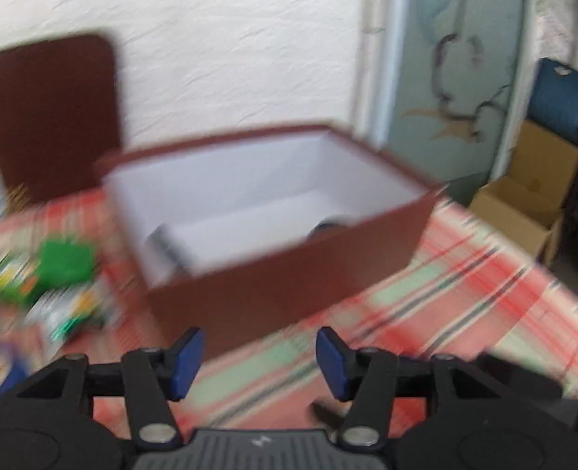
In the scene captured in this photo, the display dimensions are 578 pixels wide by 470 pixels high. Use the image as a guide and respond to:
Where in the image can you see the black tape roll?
(330,225)

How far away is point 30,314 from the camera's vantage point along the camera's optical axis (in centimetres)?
23.1

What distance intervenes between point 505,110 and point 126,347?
4.870ft

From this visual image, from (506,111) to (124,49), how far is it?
1371 mm

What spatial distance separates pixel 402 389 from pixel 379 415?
0.03 m

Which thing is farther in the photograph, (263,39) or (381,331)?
(263,39)

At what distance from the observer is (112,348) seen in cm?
24.6

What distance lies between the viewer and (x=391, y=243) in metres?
0.31

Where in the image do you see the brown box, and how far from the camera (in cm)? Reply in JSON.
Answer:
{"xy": [291, 274], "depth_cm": 23.5}

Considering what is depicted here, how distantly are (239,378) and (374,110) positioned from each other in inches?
25.57

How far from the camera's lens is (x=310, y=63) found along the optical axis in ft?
1.96

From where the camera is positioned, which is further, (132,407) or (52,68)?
(52,68)

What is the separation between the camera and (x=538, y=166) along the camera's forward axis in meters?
1.16

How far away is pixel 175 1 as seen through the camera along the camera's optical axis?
1.326 ft

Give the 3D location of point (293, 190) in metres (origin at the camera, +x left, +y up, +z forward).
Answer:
(-0.007, 0.059, 0.454)

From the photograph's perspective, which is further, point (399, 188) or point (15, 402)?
point (399, 188)

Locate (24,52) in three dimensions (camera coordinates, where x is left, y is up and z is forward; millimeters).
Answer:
(331, 244, 299)

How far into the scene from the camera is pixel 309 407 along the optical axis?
224 millimetres

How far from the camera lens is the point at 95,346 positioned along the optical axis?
0.800 ft
